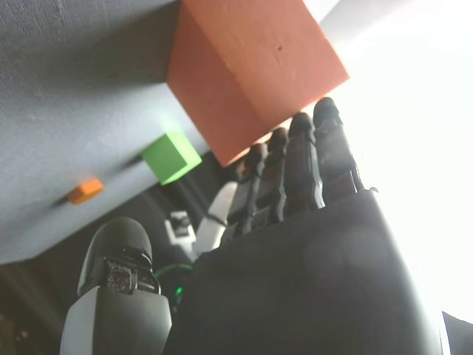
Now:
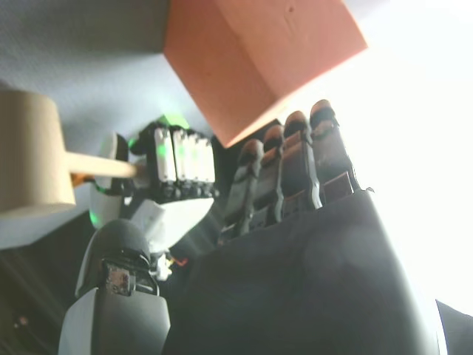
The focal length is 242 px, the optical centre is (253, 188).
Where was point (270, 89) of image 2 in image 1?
[263, 120]
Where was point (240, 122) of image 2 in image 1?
[237, 145]
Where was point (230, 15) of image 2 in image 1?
[227, 58]
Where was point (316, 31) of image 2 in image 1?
[303, 66]
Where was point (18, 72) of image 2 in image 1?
[41, 108]
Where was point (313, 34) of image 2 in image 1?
[300, 69]
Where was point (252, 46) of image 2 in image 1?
[246, 83]
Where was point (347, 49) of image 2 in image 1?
[331, 80]
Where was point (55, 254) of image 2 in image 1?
[57, 268]
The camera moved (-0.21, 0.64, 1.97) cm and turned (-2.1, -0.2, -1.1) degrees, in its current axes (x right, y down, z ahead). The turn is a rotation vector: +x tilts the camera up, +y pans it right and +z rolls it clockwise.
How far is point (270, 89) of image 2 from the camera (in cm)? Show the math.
In image 1: (263, 120)
Lens distortion: small
Corrected for the turn = (263, 120) rotated by (2.1, 0.2, 1.1) degrees = (265, 111)
Shift in y = 111 - 89 = 22 px
Pixels from centre = 111 - 188 = -77 px
Depth = (focal length · move down - pixels from centre · move ahead) / shift = (242 · 0.64 - (-77) · 1.97) / 22 = (154.88 - (-151.69)) / 22 = 306.57 / 22 = 13.9 cm
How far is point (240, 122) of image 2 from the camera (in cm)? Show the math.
In image 1: (237, 145)
Lens distortion: small
Corrected for the turn = (237, 145) rotated by (2.1, 0.2, 1.1) degrees = (239, 136)
Shift in y = 136 - 122 = 14 px
Pixels from centre = 136 - 188 = -52 px
Depth = (focal length · move down - pixels from centre · move ahead) / shift = (242 · 0.64 - (-52) · 1.97) / 14 = (154.88 - (-102.44)) / 14 = 257.32 / 14 = 18.4 cm
